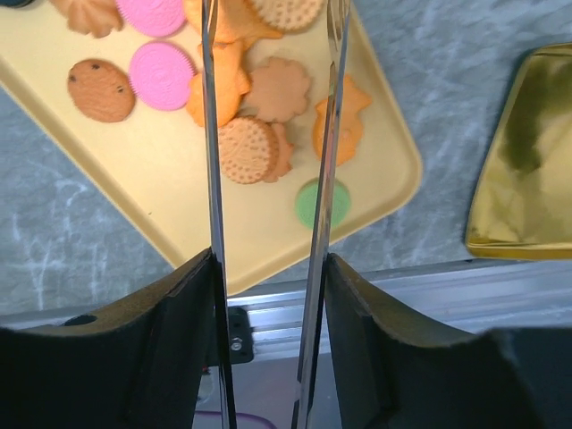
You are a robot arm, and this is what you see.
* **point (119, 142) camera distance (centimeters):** 26
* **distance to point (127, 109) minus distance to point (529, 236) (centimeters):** -8
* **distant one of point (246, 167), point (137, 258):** point (137, 258)
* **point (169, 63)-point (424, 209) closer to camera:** point (169, 63)
